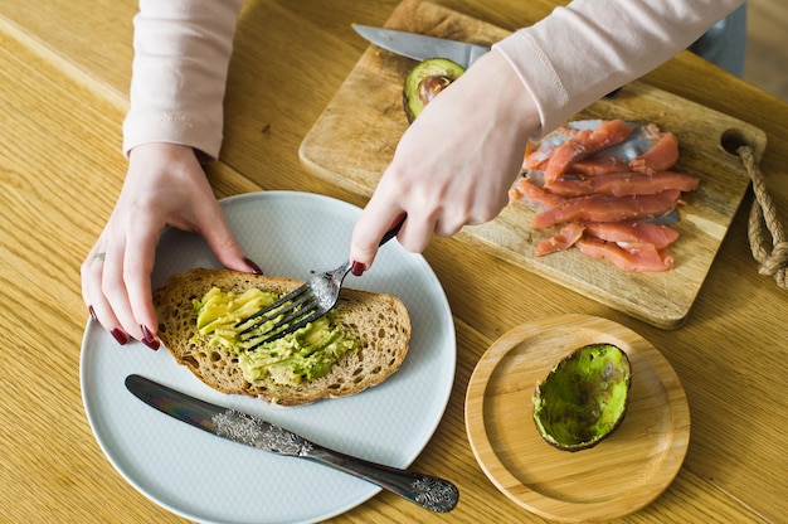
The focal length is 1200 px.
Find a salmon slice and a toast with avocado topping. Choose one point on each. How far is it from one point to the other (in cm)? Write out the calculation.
Salmon slice: pixel (623, 184), depth ~ 83.5 cm
Toast with avocado topping: pixel (285, 359), depth ~ 76.3 cm
Gap in the image plane ~ 25.6 cm
Depth gap = 83.5 - 76.3 = 7.2 cm
Straight-line distance = sqrt(gap in the image plane**2 + depth gap**2) = sqrt(25.6**2 + 7.2**2) = 26.6 cm
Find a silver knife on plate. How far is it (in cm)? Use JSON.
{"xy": [292, 445], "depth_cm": 74.0}
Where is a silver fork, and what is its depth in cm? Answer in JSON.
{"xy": [300, 305], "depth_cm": 77.2}
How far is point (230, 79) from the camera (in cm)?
91.4
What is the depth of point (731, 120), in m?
0.87
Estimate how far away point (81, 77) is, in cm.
91.3
